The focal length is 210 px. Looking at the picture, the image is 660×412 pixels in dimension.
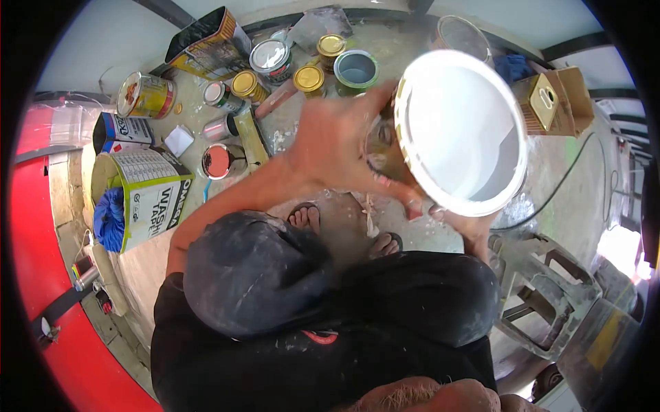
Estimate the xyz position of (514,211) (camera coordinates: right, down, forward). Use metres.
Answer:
(0.717, -0.010, 0.622)

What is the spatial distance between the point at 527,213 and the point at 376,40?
876 millimetres

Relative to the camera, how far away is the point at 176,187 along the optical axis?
507 mm

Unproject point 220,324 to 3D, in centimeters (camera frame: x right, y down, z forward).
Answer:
(-10.3, 9.9, 15.1)

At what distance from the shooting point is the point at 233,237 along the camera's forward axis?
17.5 cm

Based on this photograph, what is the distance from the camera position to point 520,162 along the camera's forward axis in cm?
15.6

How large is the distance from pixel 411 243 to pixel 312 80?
0.556m

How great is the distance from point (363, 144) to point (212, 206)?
0.708 feet

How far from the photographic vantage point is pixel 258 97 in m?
0.472

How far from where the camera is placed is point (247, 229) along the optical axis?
19.0 centimetres

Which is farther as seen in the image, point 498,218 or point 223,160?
point 498,218

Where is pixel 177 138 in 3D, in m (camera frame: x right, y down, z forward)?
(-0.525, -0.252, 0.529)

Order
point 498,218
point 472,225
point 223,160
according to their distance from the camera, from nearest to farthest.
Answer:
1. point 472,225
2. point 223,160
3. point 498,218

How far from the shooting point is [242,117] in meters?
0.542

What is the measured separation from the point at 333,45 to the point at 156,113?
0.638m

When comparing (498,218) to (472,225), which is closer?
(472,225)

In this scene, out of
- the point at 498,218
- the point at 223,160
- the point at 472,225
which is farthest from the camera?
the point at 498,218

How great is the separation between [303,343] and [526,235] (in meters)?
0.997

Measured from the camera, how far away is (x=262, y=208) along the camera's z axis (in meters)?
0.240

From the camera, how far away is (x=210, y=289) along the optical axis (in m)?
0.148

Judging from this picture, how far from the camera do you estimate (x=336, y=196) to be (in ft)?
2.005

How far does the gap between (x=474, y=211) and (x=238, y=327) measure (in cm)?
24.0
